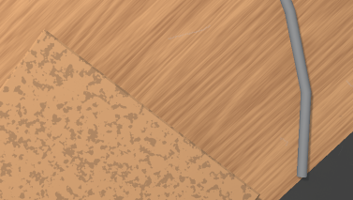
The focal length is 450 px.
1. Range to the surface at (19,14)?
about 219mm
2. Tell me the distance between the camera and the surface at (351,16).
about 255mm
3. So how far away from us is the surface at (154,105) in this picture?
about 237mm
